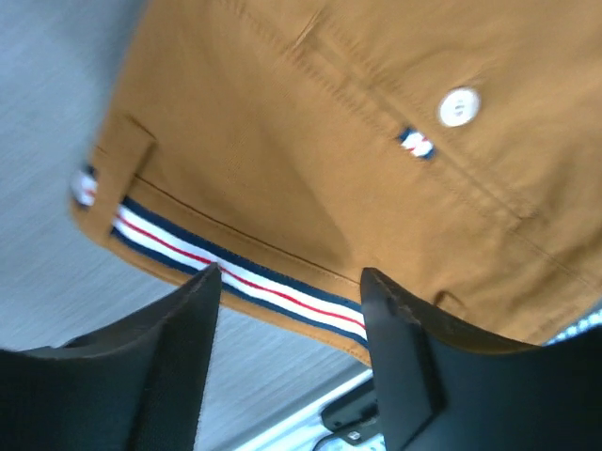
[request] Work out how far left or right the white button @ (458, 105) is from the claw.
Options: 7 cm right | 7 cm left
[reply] 7 cm right
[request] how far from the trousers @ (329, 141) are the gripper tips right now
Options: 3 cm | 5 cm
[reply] 5 cm
